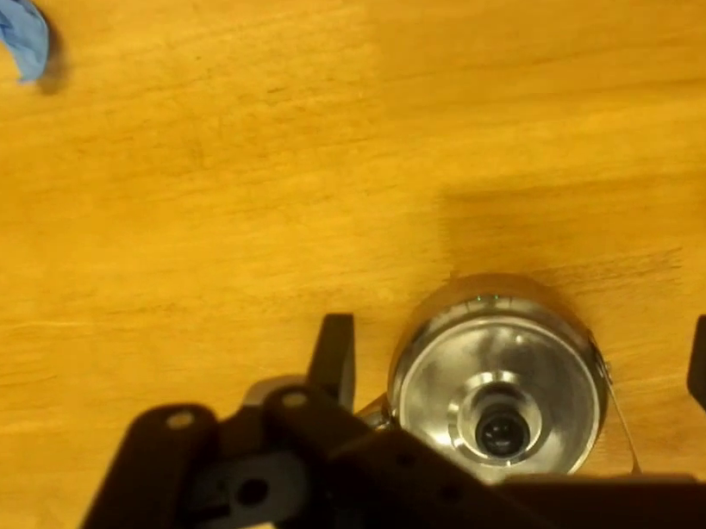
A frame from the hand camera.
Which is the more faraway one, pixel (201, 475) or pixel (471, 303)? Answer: Looks like pixel (471, 303).
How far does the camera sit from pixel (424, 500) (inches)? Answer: Looks like 3.2 inches.
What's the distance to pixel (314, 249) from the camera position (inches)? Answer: About 14.9 inches from the camera.
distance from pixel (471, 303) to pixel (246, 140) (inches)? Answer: Close to 6.6 inches.
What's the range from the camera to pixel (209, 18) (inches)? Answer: Its depth is about 14.3 inches.
